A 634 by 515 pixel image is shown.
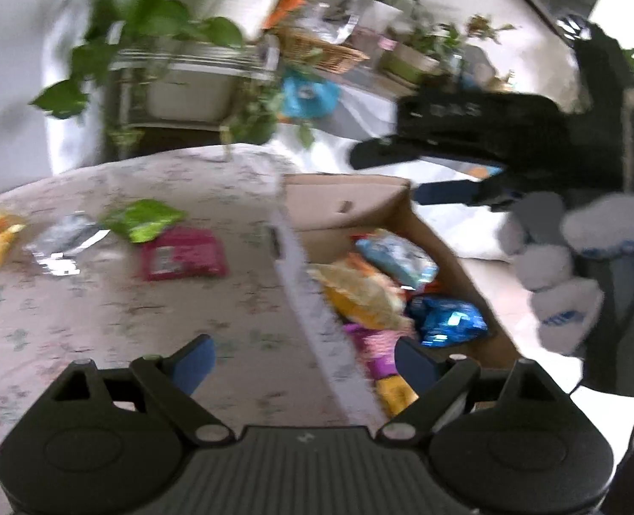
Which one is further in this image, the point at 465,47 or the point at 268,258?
the point at 465,47

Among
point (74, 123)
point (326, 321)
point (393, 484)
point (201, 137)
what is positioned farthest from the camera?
point (201, 137)

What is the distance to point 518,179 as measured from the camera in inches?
5.86

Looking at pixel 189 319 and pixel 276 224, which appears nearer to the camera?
pixel 189 319

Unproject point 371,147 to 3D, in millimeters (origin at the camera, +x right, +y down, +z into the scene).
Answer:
(33, -66, 182)

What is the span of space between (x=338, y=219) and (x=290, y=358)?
19.0 cm

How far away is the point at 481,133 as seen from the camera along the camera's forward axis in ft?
0.407

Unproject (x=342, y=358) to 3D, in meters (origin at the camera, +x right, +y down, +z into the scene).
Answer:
(0.021, 0.082, 0.249)

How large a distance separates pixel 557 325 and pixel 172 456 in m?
0.165

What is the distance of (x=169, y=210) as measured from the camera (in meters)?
0.322

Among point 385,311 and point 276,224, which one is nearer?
point 385,311

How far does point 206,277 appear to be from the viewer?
306 mm

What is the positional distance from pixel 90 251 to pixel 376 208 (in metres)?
0.354

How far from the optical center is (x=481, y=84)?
77.3 centimetres

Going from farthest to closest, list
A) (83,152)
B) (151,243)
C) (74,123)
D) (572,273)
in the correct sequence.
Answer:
(83,152), (74,123), (151,243), (572,273)

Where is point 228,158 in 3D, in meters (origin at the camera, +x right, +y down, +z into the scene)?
(-0.142, -0.161, 0.480)

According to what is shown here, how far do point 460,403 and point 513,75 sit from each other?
47.58 inches

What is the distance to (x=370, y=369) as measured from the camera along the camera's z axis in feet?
0.841

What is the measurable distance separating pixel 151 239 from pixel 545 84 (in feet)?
4.752

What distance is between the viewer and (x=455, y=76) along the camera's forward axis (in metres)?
0.736

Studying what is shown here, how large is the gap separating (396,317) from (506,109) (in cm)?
16.7

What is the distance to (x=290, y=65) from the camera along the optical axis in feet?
1.504

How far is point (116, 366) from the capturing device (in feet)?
0.692
